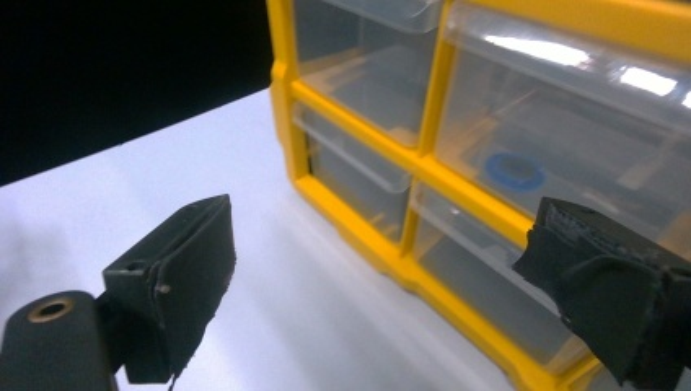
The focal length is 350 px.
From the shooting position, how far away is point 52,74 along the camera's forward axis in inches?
13.75

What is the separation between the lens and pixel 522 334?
0.674ft

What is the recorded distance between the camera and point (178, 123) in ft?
1.456

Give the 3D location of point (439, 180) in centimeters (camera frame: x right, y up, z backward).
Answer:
(5.1, 0.9, -19.0)

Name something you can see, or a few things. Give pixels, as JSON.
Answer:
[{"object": "small blue ring", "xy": [515, 171]}]

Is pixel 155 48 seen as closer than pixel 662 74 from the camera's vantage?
No

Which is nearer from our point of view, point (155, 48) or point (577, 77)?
point (577, 77)

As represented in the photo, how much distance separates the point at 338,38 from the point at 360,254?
0.166 metres

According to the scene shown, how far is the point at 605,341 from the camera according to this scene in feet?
0.232

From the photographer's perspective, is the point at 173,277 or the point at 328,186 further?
the point at 328,186

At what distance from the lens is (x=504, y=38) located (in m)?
0.128

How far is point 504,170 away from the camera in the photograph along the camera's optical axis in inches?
6.42

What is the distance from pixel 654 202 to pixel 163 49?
45.5cm

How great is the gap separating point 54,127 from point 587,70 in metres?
0.460

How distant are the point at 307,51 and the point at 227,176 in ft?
0.578

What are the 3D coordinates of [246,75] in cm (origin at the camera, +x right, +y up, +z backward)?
(-13.4, 16.6, -48.6)

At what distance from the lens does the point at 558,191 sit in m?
0.147

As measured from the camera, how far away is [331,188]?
12.04 inches
